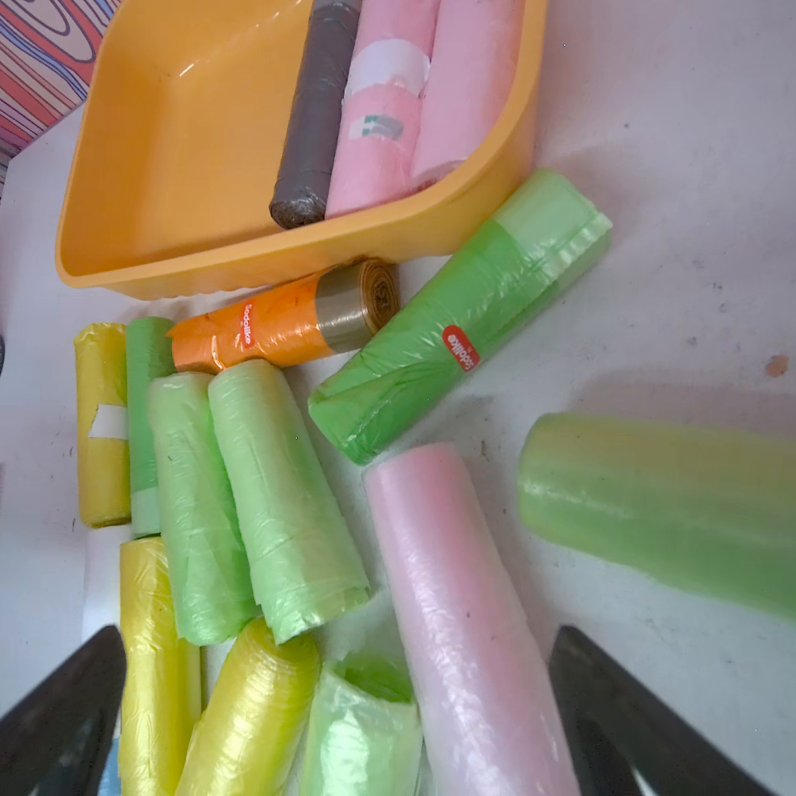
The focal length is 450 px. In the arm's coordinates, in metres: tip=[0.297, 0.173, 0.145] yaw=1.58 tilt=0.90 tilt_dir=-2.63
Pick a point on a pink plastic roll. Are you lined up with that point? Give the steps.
Pink plastic roll: pixel (479, 675)
Where the gripper would land if lowered vertically: (467, 603)
Offset right in the picture ≈ 0.003 m
Offset up in the picture ≈ -0.023 m
Picture right, in the arm's axes = (cos(yaw), sin(yaw)) = (cos(1.58), sin(1.58)) = (-0.009, 1.000)
Picture up, in the arm's axes = (-sin(yaw), cos(yaw)) = (-1.000, -0.009)
Move = offset right · picture right + offset up · picture up = 0.003 · (-0.009, 1.000) + (-0.023) · (-1.000, -0.009) = (0.023, 0.003) m
Goal = tip + move = (0.297, 0.173) + (0.023, 0.003) = (0.320, 0.176) m
Length of the move = √(0.023² + 0.003²) = 0.023 m
Lined up (within 0.02 m)? 0.023 ≥ 0.02, so no
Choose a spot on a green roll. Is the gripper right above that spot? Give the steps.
Green roll: pixel (541, 241)
Where the gripper would land if lowered vertically: (467, 603)
Offset right in the picture ≈ 0.043 m
Offset up in the picture ≈ 0.131 m
Picture right, in the arm's axes = (cos(yaw), sin(yaw)) = (cos(1.58), sin(1.58)) = (-0.009, 1.000)
Picture up, in the arm's axes = (-sin(yaw), cos(yaw)) = (-1.000, -0.009)
Move = offset right · picture right + offset up · picture up = 0.043 · (-0.009, 1.000) + 0.131 · (-1.000, -0.009) = (-0.131, 0.042) m
Goal = tip + move = (0.297, 0.173) + (-0.131, 0.042) = (0.166, 0.215) m
Length of the move = √((-0.131)² + 0.042²) = 0.138 m
Lined up (within 0.02 m)? 0.138 ≥ 0.02, so no
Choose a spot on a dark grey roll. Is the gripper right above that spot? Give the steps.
Dark grey roll: pixel (298, 203)
Where the gripper would land if lowered vertically: (467, 603)
Offset right in the picture ≈ -0.080 m
Offset up in the picture ≈ 0.197 m
Picture right, in the arm's axes = (cos(yaw), sin(yaw)) = (cos(1.58), sin(1.58)) = (-0.009, 1.000)
Picture up, in the arm's axes = (-sin(yaw), cos(yaw)) = (-1.000, -0.009)
Move = offset right · picture right + offset up · picture up = -0.080 · (-0.009, 1.000) + 0.197 · (-1.000, -0.009) = (-0.196, -0.082) m
Goal = tip + move = (0.297, 0.173) + (-0.196, -0.082) = (0.101, 0.091) m
Length of the move = √((-0.196)² + (-0.082)²) = 0.212 m
Lined up (within 0.02 m)? 0.212 ≥ 0.02, so no
